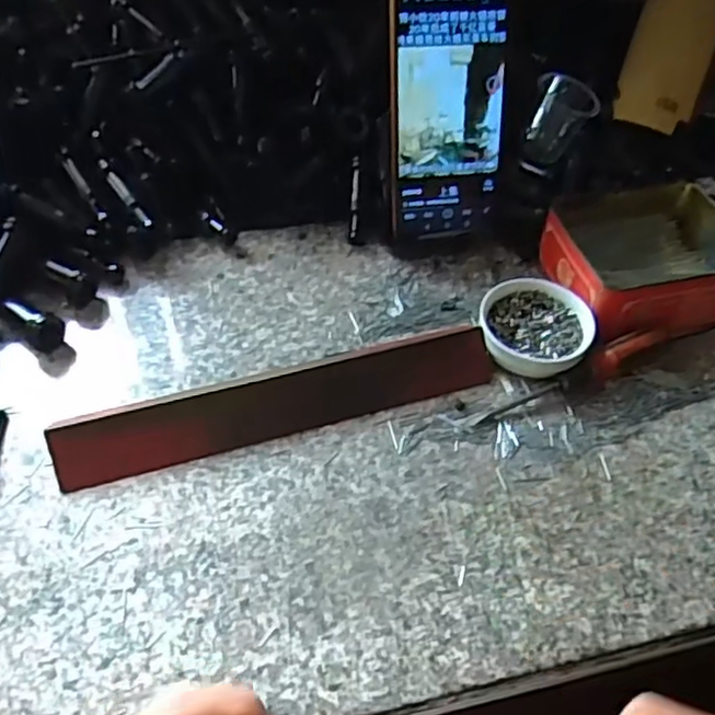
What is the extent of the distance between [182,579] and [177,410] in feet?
0.330

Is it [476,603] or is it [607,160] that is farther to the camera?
[607,160]

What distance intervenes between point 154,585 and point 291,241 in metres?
0.279

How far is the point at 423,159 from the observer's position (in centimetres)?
49.2

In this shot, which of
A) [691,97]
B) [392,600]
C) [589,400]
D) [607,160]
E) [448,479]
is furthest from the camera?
[691,97]

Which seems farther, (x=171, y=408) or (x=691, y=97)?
(x=691, y=97)

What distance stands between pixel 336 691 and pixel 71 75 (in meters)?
0.450

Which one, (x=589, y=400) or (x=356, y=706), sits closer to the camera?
(x=356, y=706)

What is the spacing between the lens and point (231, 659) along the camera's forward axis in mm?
333

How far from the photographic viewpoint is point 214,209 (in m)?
0.553

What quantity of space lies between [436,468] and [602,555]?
102 millimetres

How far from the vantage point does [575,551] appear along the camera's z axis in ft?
1.235

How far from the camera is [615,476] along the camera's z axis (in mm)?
410

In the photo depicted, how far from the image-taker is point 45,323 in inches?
17.67

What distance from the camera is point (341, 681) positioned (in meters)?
0.328

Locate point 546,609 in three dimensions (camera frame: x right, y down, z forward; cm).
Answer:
(9.7, 12.9, 35.4)

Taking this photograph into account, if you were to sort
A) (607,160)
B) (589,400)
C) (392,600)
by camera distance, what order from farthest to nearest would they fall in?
1. (607,160)
2. (589,400)
3. (392,600)

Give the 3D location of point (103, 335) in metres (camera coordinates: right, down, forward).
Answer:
(-0.170, -0.014, 0.484)

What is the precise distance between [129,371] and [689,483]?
350 mm

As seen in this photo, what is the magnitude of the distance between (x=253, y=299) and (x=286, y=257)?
0.049 metres

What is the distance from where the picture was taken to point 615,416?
44.0 centimetres

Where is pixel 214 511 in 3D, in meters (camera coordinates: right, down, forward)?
(-0.078, 0.084, 0.386)

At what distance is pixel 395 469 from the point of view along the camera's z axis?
40.7cm
